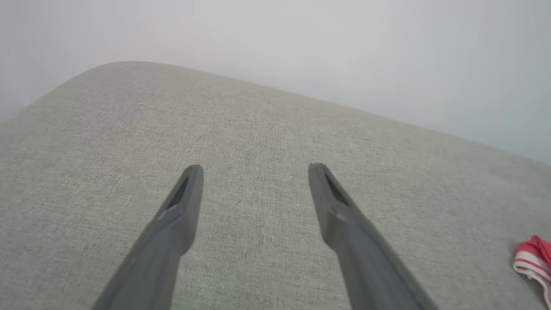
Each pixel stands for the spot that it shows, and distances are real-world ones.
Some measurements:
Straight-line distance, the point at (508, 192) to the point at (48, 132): 495 mm.
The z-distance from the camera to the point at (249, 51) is 530 mm.
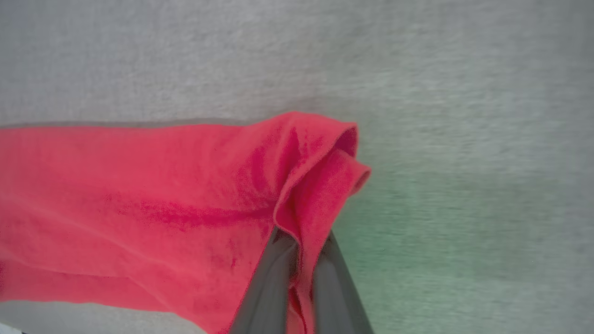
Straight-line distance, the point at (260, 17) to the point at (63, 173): 156 mm.
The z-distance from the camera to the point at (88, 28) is 142 mm.
